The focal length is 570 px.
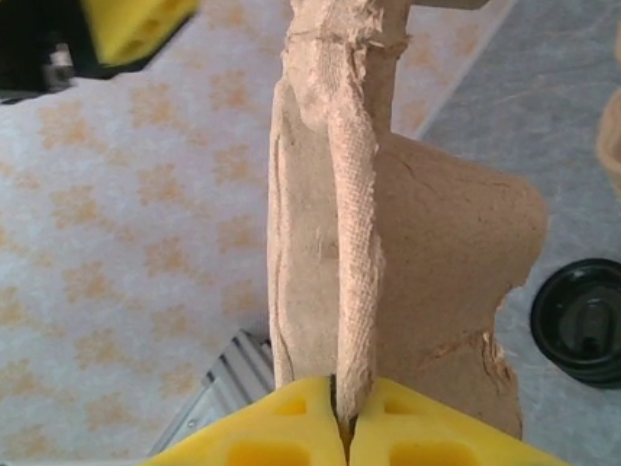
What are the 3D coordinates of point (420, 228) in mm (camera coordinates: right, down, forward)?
(19, -1, 98)

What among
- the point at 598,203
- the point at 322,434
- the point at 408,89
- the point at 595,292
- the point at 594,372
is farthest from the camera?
the point at 408,89

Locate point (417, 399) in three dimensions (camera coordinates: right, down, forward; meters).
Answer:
(0.015, 0.024, 0.082)

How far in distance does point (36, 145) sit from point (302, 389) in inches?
24.31

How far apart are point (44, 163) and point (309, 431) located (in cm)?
63.2

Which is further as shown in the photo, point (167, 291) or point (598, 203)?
point (167, 291)

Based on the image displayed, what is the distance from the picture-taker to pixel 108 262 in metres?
0.70

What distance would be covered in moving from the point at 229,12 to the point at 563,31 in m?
0.40

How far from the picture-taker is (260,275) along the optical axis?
805 mm

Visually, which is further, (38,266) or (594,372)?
(38,266)

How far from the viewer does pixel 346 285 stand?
0.08 m

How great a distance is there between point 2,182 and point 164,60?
21.5 centimetres

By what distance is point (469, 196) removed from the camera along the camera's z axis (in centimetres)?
10.8

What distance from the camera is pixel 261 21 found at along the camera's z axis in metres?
0.68

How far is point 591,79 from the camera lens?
1.905 feet

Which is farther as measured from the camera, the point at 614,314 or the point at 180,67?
the point at 180,67

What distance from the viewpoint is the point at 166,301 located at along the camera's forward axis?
2.478ft

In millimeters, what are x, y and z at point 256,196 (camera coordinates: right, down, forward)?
(-71, -49, 759)

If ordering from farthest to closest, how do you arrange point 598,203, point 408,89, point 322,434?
point 408,89 → point 598,203 → point 322,434

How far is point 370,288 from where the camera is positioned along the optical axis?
76 millimetres

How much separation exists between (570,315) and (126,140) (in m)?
0.50

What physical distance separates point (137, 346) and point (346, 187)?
0.73 m

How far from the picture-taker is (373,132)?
0.08 meters
